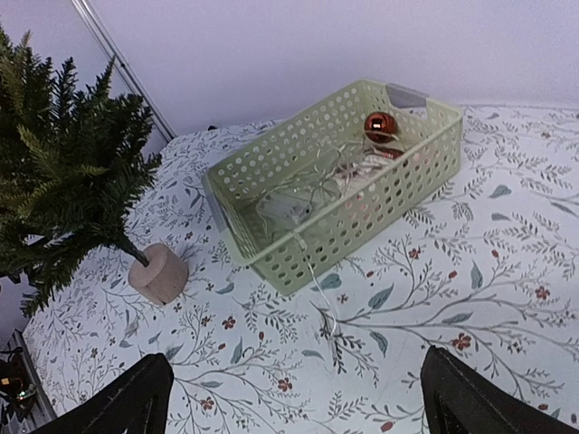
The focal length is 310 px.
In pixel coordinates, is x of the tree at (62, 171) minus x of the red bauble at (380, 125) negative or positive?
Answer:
Negative.
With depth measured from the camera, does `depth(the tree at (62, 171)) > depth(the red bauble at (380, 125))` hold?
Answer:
No.
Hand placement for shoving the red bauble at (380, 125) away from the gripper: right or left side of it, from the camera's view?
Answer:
Left.
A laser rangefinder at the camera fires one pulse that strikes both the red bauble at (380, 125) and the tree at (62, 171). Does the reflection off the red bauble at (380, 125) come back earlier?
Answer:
No.
